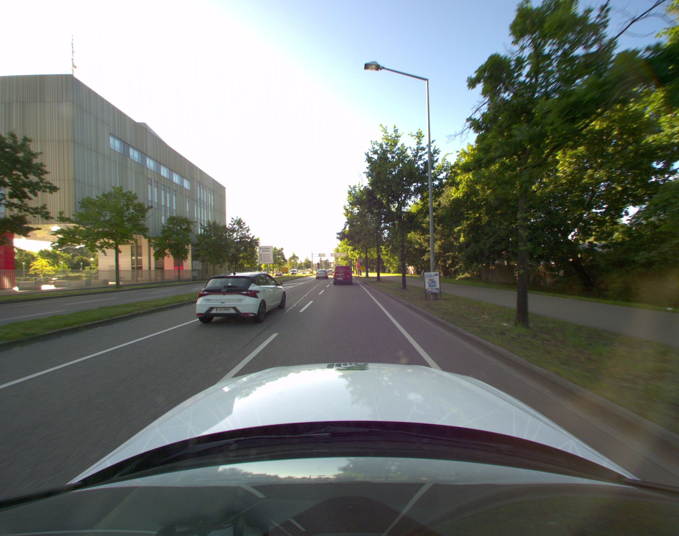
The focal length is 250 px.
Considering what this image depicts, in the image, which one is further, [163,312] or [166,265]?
[166,265]

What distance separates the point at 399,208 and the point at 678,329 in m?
11.9

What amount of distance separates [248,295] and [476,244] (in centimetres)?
1450

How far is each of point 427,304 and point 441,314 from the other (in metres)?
1.88

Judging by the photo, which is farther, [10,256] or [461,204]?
[10,256]

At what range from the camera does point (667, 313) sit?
20.7ft

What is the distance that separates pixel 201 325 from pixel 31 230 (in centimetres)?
2160

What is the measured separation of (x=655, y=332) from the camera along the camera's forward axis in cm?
487

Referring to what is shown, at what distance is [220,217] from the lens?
63.2 metres

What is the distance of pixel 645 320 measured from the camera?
576 centimetres

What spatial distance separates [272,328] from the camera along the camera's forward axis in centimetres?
653

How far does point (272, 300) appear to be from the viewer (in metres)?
8.40

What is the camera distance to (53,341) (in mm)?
5430

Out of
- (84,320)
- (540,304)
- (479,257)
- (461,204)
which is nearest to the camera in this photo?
(84,320)

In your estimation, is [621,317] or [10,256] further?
[10,256]

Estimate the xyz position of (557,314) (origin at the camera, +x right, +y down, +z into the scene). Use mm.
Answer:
(5723, 1268, 6835)

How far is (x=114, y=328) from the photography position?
664 centimetres

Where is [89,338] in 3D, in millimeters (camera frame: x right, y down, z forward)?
(-5746, 1599, 5723)

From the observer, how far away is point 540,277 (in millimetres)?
20504

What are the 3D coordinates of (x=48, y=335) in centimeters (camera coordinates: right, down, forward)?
(-654, 151, 562)

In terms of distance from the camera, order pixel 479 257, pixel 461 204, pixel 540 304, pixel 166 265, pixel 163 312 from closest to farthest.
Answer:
pixel 540 304 < pixel 163 312 < pixel 461 204 < pixel 479 257 < pixel 166 265

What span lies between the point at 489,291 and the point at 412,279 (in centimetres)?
1283

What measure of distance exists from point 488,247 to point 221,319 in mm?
14448
